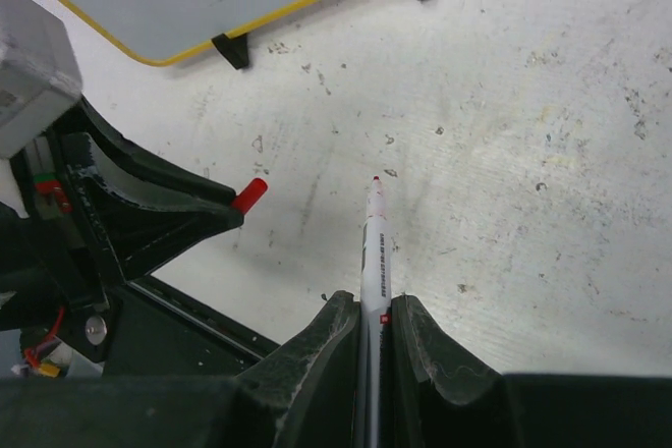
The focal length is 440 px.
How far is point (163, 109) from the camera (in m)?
0.41
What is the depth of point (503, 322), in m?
0.29
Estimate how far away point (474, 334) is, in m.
0.29
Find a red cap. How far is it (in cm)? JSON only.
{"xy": [253, 192], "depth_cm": 28.2}
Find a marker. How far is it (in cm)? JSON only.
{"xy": [373, 401], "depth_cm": 10.6}
